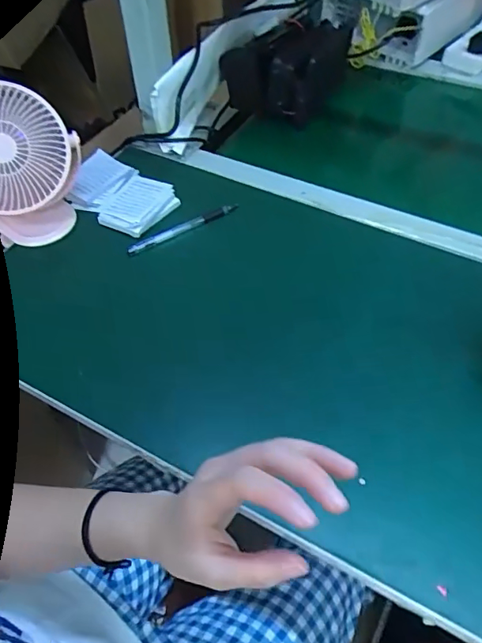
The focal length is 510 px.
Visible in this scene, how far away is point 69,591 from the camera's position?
0.52m

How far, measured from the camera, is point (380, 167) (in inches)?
46.93

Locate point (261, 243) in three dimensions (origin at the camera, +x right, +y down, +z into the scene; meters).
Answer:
(0.028, -0.108, 0.707)

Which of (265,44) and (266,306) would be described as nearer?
(266,306)

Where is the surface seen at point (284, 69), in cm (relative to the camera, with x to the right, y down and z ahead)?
(6.9, -39.9, 80.5)

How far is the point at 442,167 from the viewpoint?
1.16 m

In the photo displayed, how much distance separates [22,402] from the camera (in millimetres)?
1053

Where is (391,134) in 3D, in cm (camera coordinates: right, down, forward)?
(30.4, -37.7, 102.6)

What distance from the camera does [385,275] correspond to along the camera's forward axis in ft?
2.16

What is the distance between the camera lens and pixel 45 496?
0.42 meters

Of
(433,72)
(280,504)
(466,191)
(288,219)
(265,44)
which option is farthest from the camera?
(466,191)

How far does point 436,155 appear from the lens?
3.707 ft

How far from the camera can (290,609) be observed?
56.3cm

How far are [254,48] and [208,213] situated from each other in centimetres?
35.3

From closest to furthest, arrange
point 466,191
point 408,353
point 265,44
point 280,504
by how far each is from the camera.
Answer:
point 280,504 → point 408,353 → point 265,44 → point 466,191

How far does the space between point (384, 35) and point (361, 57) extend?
0.197 ft

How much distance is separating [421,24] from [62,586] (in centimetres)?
99.4

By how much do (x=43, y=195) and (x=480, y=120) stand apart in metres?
0.85

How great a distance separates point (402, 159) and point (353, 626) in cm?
94.8

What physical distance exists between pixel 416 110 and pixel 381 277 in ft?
1.75

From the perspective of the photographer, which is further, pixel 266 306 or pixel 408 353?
pixel 266 306

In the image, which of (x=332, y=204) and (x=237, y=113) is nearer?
(x=332, y=204)

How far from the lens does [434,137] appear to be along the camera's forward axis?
3.534 ft
